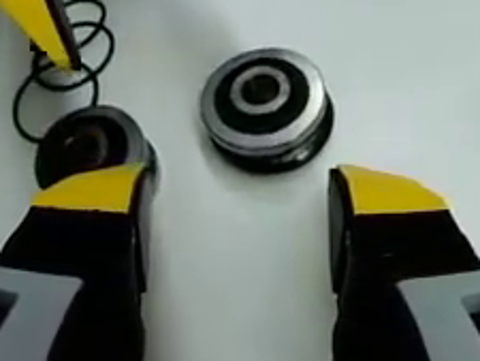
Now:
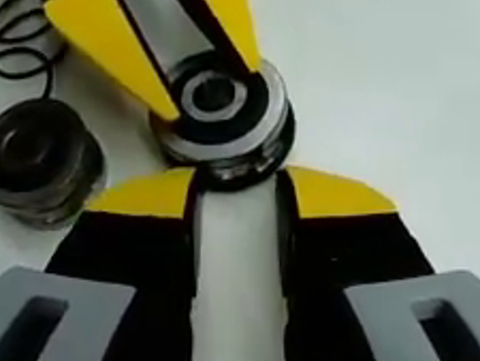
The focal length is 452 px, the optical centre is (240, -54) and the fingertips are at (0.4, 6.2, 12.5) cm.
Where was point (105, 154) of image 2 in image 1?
[157, 153]
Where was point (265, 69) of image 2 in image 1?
[305, 65]
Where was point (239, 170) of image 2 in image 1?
[290, 158]
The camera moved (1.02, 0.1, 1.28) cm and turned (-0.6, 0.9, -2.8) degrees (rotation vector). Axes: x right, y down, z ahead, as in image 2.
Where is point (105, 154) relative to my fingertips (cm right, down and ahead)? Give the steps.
Match in image 1: (157, 153)
Lens distortion: too large to triangulate
Depth by eye ≈ 13.7 cm
Right of the camera ≈ -4.6 cm
Down from the camera ≈ 7.0 cm
Offset = (right, down, depth) − fingertips = (-4.6, 7.0, 13.7) − (0.4, 6.2, 12.5) = (-5.0, 0.8, 1.2) cm
Is that point where the fingertips would close? maybe
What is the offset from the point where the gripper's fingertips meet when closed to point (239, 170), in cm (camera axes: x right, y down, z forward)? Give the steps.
Match in image 1: (290, 158)
Lens distortion: too large to triangulate
Depth by eye ≈ 11.7 cm
Right of the camera ≈ 0.0 cm
Down from the camera ≈ 6.3 cm
Offset = (right, down, depth) − fingertips = (0.0, 6.3, 11.7) − (0.4, 6.2, 12.5) = (-0.4, 0.1, -0.8) cm
Is that point where the fingertips would close? yes
